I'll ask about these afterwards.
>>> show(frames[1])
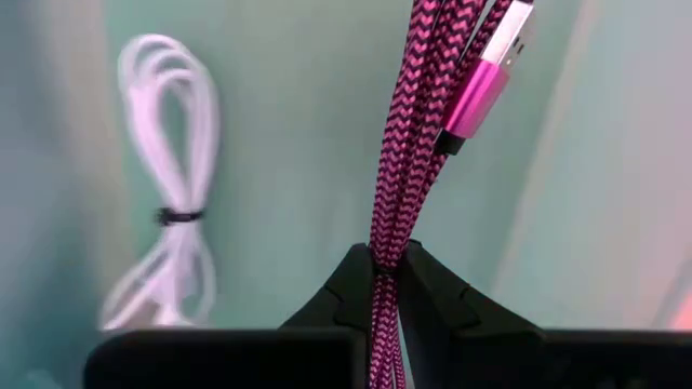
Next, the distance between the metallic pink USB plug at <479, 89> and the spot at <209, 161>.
Roughly 0.104 m.
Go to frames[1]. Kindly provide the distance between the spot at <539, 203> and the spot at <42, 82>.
Roughly 0.192 m.
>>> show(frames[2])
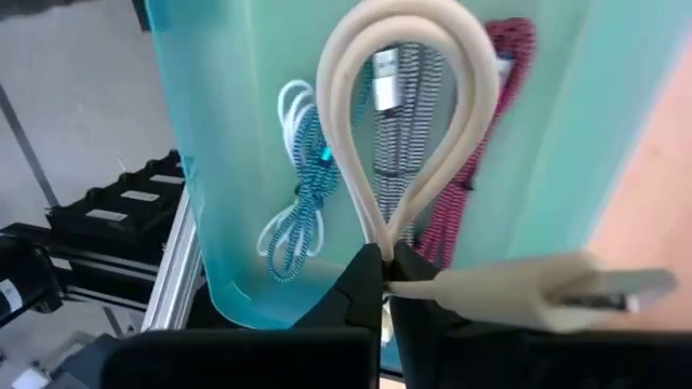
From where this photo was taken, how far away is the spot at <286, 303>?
Roughly 0.245 m.
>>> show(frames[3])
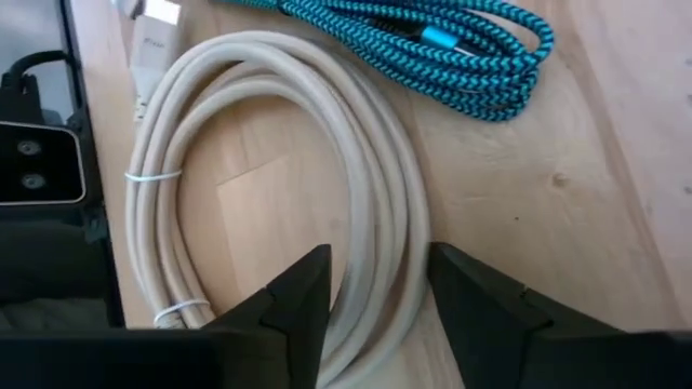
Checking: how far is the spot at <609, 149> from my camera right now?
Roughly 0.080 m.
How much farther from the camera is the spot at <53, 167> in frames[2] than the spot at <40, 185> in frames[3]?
1.355 m.
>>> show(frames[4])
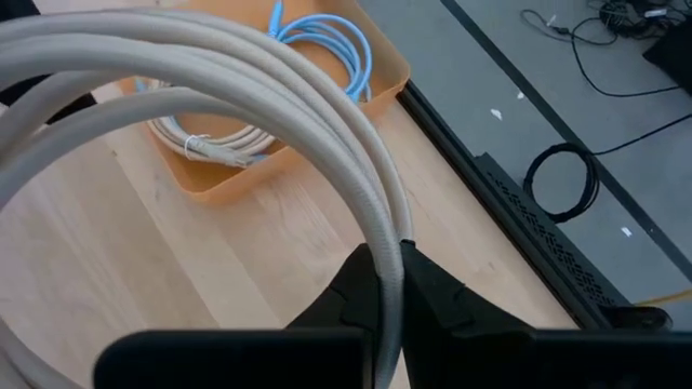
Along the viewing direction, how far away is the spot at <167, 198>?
Roughly 0.345 m.
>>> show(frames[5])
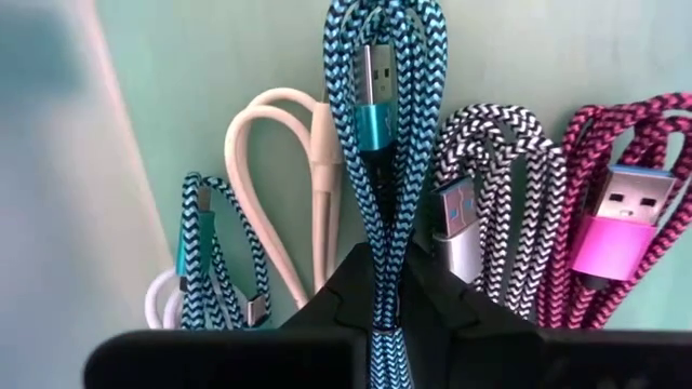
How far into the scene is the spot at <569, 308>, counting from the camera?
Roughly 0.104 m.
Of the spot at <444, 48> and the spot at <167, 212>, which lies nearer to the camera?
The spot at <444, 48>.
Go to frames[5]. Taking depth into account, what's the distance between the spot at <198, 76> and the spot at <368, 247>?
Roughly 0.069 m.
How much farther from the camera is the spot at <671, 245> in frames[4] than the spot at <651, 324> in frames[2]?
1.244 m.
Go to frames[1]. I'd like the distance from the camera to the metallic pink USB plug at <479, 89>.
Roughly 0.078 m.
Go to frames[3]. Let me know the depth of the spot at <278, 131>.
Roughly 0.136 m.
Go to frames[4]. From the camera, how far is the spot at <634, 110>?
Roughly 1.675 m.
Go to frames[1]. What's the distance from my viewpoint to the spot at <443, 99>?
Roughly 0.075 m.
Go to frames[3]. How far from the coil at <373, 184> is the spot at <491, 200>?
Roughly 0.034 m.
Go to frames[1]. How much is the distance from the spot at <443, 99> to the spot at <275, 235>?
Roughly 0.103 m.
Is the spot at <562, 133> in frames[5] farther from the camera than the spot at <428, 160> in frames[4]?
No.
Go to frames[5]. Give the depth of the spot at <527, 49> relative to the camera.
Roughly 0.087 m.
